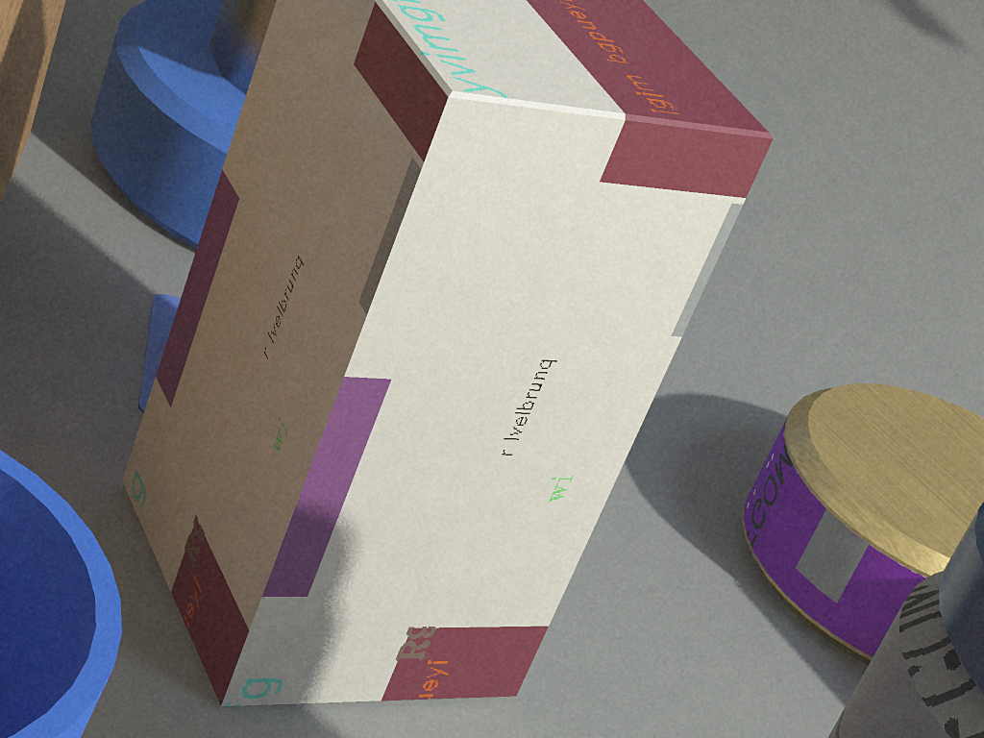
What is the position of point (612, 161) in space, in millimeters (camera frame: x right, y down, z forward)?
(21, -36, 374)

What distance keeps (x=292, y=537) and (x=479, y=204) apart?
0.074 meters

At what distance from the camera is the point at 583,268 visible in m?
0.387

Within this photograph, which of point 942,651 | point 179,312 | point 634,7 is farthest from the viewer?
point 179,312

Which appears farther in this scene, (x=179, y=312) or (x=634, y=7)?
(x=179, y=312)

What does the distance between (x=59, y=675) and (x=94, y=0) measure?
1.462 ft

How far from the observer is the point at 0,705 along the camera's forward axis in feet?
0.882

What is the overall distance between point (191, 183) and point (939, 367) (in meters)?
0.242

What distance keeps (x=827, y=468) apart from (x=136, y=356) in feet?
0.538

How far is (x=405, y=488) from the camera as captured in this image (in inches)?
15.81

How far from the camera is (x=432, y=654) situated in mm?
433

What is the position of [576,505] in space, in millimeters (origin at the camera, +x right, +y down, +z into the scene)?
(16, 27, 423)

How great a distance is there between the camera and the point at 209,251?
43.2cm

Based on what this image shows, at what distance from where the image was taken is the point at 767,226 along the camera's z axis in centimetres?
70.3

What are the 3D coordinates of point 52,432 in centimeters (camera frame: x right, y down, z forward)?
(-9.6, 1.4, 47.4)

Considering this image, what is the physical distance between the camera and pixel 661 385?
58.8cm

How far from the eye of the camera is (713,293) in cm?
64.7

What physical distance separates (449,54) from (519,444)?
0.080 metres

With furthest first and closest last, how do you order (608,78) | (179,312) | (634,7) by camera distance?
(179,312)
(634,7)
(608,78)

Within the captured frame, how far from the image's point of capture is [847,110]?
2.693 feet

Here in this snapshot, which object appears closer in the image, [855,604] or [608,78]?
[608,78]

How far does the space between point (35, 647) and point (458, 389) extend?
5.58 inches

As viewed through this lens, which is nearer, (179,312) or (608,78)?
(608,78)
